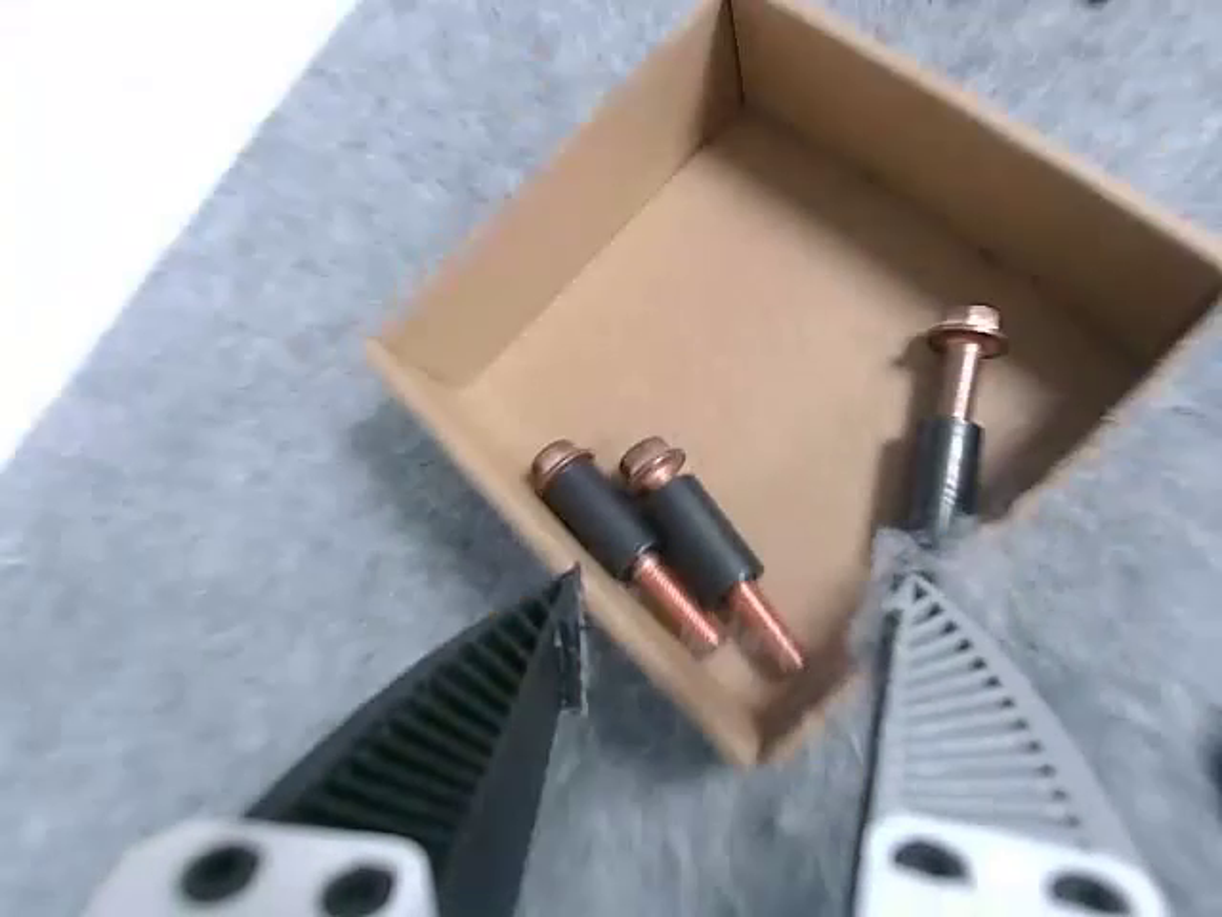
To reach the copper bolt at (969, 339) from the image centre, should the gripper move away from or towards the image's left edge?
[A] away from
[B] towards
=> [A]
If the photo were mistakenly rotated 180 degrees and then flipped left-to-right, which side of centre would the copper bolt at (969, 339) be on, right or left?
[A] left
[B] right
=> [B]
